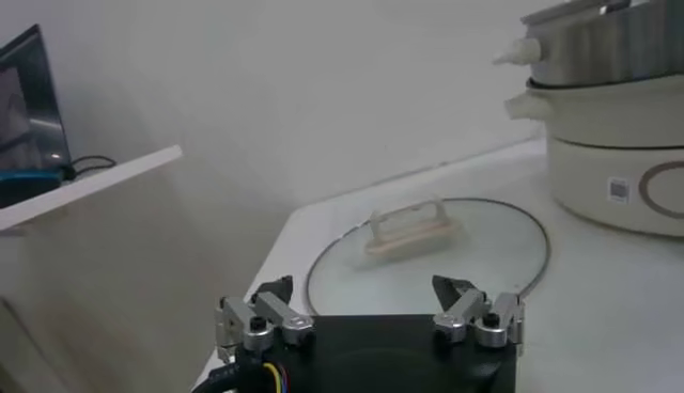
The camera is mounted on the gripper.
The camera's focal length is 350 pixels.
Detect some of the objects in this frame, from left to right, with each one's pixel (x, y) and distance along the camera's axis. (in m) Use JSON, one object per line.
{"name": "white wall shelf", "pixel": [14, 216], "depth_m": 0.338}
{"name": "black monitor", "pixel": [32, 135], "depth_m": 0.639}
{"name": "glass pot lid", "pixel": [386, 264], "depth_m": 0.436}
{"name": "stainless steel steamer pot", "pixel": [575, 43], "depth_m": 0.297}
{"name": "white electric cooker", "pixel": [606, 83], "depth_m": 0.286}

